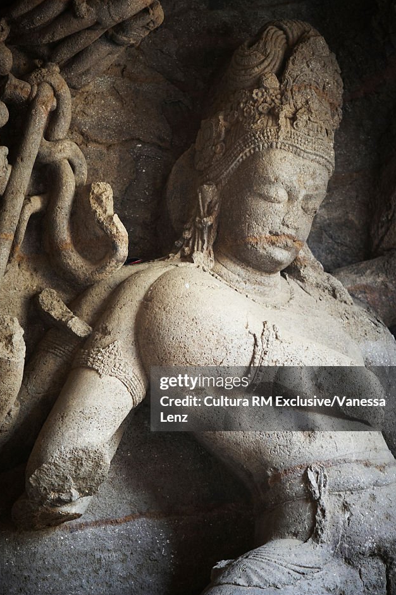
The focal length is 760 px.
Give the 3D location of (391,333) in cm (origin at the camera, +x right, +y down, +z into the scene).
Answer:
(98, 18, 382)

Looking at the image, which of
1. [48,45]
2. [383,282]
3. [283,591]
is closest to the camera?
[283,591]

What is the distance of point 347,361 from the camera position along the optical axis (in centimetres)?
310

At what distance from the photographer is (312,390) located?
298cm

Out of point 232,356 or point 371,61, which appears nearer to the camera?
point 232,356

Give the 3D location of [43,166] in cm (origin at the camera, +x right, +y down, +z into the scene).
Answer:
(-66, -56, 322)

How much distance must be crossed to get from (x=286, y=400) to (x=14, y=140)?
5.10 ft

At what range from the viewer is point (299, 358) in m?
2.98

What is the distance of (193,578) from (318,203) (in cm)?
169

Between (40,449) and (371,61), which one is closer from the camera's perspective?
(40,449)

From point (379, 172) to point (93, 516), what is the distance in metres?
2.24

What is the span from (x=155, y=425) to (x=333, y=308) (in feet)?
3.45

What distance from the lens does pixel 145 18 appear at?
318cm

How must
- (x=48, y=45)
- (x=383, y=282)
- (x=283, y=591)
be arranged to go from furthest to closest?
(x=383, y=282) → (x=48, y=45) → (x=283, y=591)

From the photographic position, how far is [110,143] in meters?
3.59

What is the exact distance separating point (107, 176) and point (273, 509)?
1.69 meters

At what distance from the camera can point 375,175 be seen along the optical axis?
397 cm

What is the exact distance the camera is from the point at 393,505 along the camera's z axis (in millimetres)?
2955

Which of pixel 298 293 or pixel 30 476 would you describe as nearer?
pixel 30 476

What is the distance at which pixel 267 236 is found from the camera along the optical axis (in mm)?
3237

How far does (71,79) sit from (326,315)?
61.6 inches

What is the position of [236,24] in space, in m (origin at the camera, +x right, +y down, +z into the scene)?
(0.19, -1.36, 3.78)

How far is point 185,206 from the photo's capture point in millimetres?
3514
